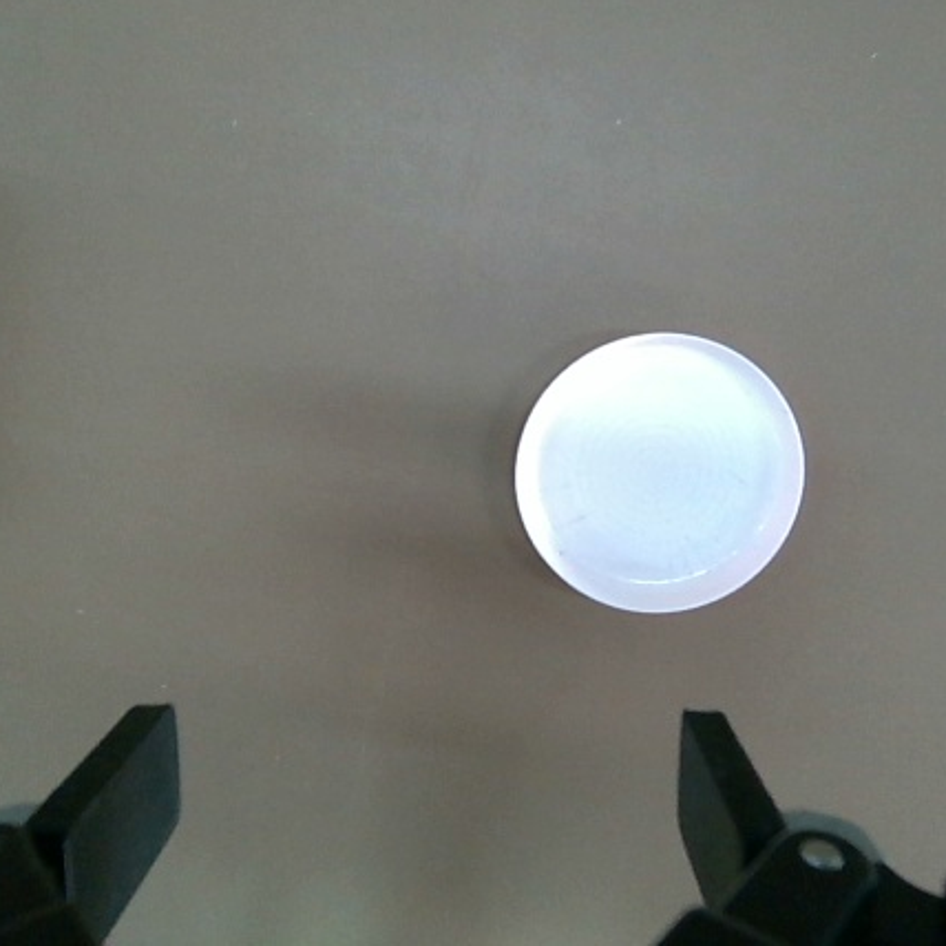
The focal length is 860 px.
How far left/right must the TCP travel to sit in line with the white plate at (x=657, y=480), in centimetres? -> right: 12.2 cm
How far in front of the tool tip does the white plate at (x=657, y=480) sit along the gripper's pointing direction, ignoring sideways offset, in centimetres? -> 40.0 cm
